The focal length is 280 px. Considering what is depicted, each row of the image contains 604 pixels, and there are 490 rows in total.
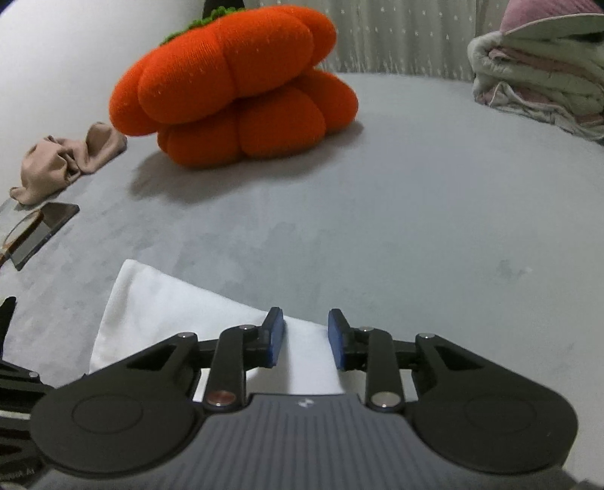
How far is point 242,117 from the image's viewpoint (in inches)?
13.91

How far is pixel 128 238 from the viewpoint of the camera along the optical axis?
0.304 meters

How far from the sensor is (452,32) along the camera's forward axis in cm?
144.3

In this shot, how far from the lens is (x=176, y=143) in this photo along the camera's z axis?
1.220 feet

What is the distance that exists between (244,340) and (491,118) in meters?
0.726

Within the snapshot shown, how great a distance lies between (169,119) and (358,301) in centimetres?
31.2

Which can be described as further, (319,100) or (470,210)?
(319,100)

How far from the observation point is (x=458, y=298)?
0.603ft

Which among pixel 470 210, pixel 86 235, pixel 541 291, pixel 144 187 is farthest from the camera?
pixel 144 187

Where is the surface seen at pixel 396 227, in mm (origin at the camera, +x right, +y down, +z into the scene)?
(88, -21, 256)

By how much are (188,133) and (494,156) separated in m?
0.473

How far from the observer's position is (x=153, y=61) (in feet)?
0.853

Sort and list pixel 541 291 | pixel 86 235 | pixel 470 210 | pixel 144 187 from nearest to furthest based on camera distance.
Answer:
pixel 541 291
pixel 470 210
pixel 86 235
pixel 144 187

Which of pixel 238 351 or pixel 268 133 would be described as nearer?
pixel 238 351

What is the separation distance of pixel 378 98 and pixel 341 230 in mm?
570

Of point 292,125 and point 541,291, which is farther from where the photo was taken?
point 292,125

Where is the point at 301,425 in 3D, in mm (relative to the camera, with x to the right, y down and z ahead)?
(-1, 35, 48)

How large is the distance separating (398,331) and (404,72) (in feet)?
7.748

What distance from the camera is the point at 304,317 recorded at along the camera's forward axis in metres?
0.196

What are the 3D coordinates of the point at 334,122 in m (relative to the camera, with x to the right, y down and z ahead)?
(0.047, -0.199, 0.404)

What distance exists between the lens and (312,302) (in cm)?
20.6

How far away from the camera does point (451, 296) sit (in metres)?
0.187

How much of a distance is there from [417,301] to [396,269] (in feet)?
0.118
